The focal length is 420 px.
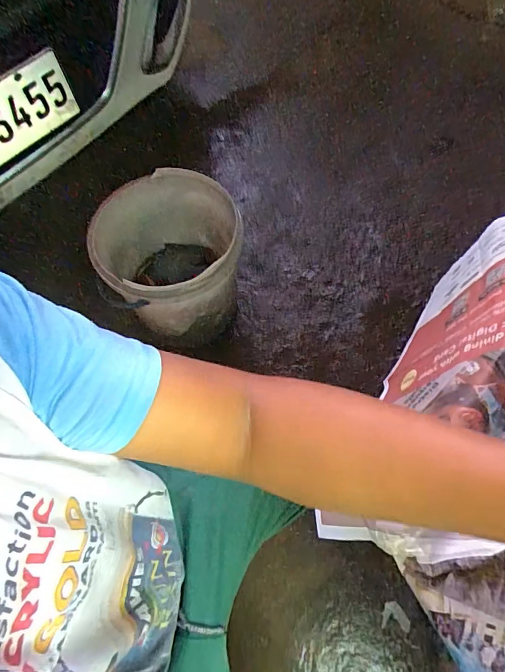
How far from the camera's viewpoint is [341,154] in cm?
117.9

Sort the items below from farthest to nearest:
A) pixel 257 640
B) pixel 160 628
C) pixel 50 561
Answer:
pixel 257 640, pixel 160 628, pixel 50 561

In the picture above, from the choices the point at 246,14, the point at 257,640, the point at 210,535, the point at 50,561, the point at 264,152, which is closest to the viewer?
the point at 50,561

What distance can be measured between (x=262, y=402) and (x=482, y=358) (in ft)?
0.900

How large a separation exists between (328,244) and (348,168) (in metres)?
0.260

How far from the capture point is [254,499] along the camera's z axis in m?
0.566

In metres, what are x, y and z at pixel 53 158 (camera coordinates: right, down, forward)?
(-0.439, -0.391, 0.927)

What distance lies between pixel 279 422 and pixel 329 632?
70.9 centimetres

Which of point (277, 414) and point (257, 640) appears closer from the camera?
point (277, 414)

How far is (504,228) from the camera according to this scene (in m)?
0.624

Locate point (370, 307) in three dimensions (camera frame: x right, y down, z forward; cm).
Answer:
(30.2, -7.2, 107.6)

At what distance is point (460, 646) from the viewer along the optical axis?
1.182ft

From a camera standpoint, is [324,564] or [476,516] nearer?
[476,516]

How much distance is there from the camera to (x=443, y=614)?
378 millimetres

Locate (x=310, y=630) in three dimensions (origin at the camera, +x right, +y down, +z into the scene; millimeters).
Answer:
(108, 553, 788)

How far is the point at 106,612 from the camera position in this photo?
359mm

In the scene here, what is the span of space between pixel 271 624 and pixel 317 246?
2.833ft

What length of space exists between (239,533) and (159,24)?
130.8cm

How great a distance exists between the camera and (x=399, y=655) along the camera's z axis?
0.771 m

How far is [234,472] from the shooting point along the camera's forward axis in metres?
0.317

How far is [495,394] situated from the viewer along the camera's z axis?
0.426 meters

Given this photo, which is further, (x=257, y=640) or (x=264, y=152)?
(x=264, y=152)

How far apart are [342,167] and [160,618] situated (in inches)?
45.22
